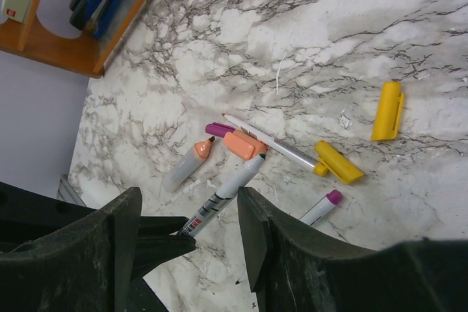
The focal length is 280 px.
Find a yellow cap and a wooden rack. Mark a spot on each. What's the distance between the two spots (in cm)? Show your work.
Yellow cap: pixel (390, 102), depth ≈ 19.1 cm
Wooden rack: pixel (77, 54), depth ≈ 57.5 cm
Difference across the image ≈ 42.3 cm
Depth difference = 57.5 − 19.1 = 38.4 cm
Total distance = √(difference across the image² + depth difference²) = √(42.3² + 38.4²) = 57.1 cm
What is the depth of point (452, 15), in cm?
17.8
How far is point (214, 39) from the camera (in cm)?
34.7
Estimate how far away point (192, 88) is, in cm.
36.9
